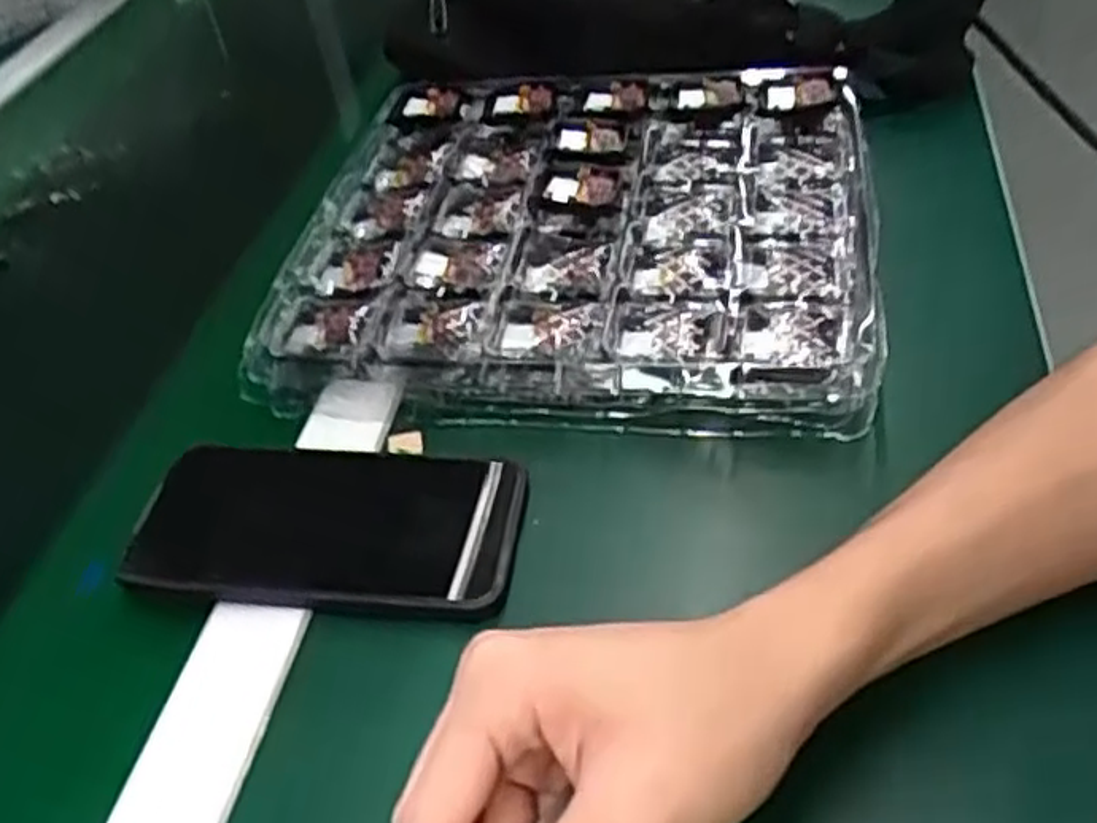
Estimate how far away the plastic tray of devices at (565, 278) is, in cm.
52.8
